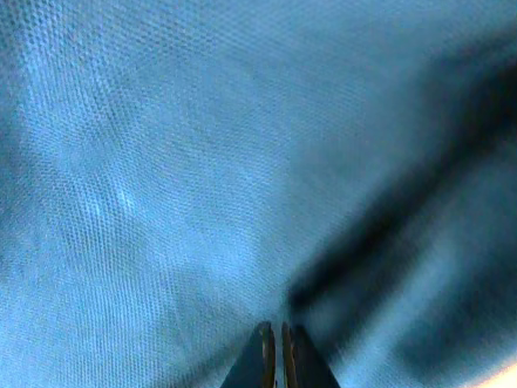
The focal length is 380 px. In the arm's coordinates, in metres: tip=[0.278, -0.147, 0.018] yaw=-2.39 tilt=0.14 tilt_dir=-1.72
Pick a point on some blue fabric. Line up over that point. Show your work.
Blue fabric: pixel (86, 311)
Where the gripper would land: (277, 279)
Error right in the image ≈ -0.060 m
Error up in the image ≈ -0.008 m
Image right, in the arm's axes = (cos(yaw), sin(yaw)) = (cos(-2.39), sin(-2.39)) = (-0.731, -0.683)
Image up, in the arm's axes = (-sin(yaw), cos(yaw)) = (0.683, -0.731)
Move = error right × image right + error up × image up = -0.060 × (-0.731, -0.683) + (-0.008) × (0.683, -0.731) = (0.038, 0.047) m
Target = tip + move = (0.278, -0.147) + (0.038, 0.047) = (0.316, -0.100) m
Length of the move = √(0.038² + 0.047²) = 0.060 m
Lined up to begin with (within 0.02 m)? 0.060 ≥ 0.02, so no
